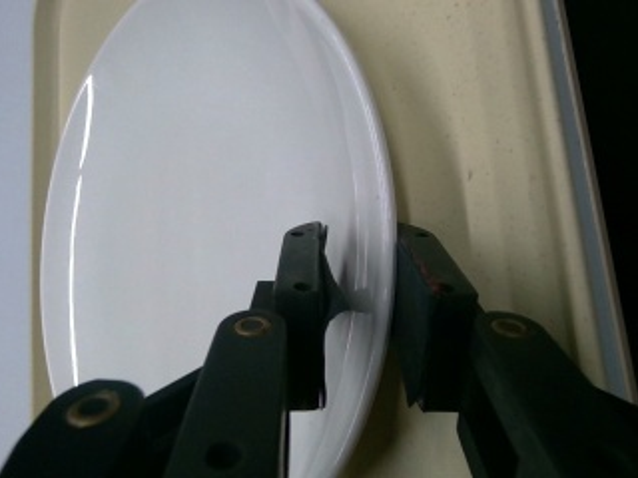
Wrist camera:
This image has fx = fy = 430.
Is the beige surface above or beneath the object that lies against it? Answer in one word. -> Beneath
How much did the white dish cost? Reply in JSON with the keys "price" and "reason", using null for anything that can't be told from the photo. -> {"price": null, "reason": "The photo doesn't show what it cost."}
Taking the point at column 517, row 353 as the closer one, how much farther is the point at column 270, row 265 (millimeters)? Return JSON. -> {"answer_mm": 73}
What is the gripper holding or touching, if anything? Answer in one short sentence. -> The gripper has its jaws on either side of the rim of a white plate.
